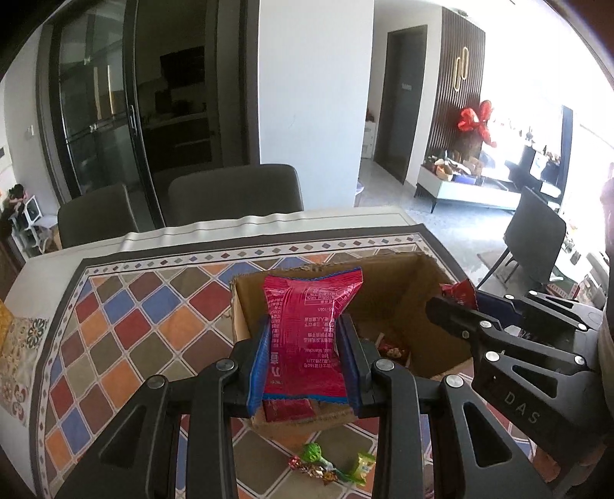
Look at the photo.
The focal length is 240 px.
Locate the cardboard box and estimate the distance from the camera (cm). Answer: x=410, y=320, 30.9 centimetres
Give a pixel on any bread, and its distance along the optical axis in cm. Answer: The camera can't see the bread from here.
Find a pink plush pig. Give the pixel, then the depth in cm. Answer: The camera can't see the pink plush pig from here.
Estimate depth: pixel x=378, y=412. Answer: 7.0 centimetres
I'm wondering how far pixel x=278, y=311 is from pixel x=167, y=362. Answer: 28.6 centimetres
